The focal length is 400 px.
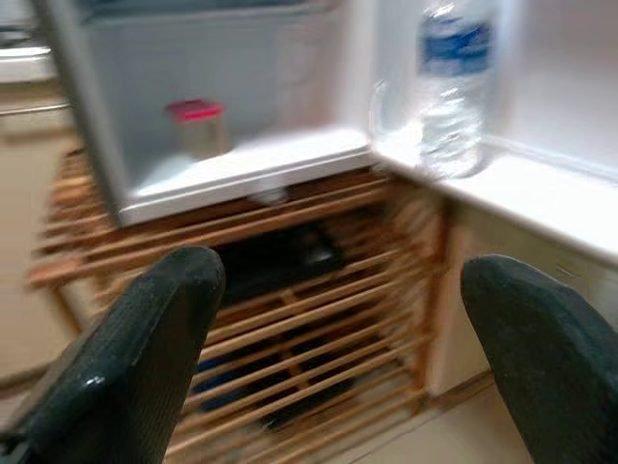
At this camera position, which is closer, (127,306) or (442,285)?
(127,306)

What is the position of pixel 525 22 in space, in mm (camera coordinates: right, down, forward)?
(177, -173, 324)

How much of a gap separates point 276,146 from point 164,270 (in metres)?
0.516

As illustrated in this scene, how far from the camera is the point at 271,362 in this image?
2.470ft

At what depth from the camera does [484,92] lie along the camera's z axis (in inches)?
13.60

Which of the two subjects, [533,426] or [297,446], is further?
[297,446]

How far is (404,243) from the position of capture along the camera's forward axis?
29.67 inches

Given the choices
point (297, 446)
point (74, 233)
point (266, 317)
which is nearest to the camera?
point (74, 233)

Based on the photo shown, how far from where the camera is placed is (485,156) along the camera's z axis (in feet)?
1.240

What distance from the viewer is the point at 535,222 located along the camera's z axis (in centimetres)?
31.3

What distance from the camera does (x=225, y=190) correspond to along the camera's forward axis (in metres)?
0.500

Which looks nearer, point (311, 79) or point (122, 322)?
point (122, 322)

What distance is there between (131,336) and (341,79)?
59.0 centimetres

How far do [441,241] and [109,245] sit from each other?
508 millimetres

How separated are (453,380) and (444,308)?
0.220m

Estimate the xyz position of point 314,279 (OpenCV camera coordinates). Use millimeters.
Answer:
(3, 80, 650)

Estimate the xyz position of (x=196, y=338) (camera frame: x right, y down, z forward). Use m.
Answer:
(-0.025, 0.023, 0.086)

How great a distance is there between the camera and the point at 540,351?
71mm

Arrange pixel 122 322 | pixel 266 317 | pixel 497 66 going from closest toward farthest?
pixel 122 322, pixel 497 66, pixel 266 317

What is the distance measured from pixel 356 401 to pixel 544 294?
904 millimetres

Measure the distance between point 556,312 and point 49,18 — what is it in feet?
1.506

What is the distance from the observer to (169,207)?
0.478m

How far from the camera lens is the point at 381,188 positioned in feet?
1.758
